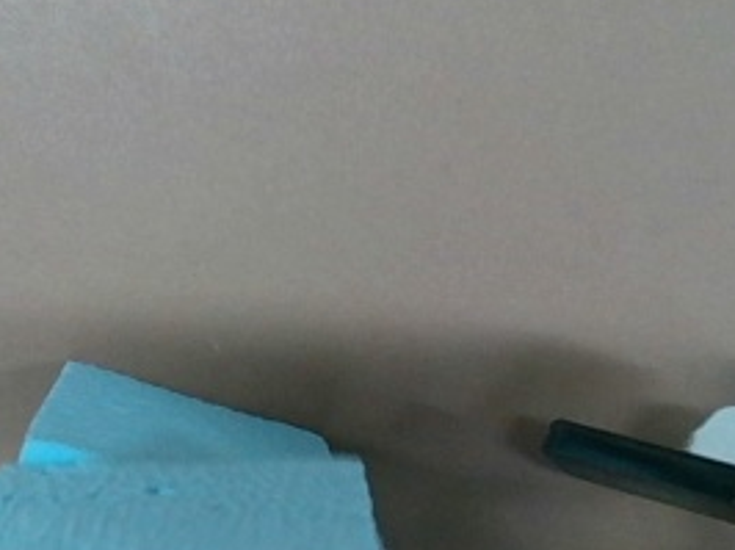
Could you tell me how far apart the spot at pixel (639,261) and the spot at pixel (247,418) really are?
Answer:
93 millimeters
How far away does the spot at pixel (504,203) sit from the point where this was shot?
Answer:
238 millimeters
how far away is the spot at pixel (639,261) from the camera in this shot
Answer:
245 millimeters
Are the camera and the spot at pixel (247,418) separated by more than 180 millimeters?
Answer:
Yes
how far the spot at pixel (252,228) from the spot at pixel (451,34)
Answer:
59 millimeters
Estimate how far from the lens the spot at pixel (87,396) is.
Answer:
207 millimeters
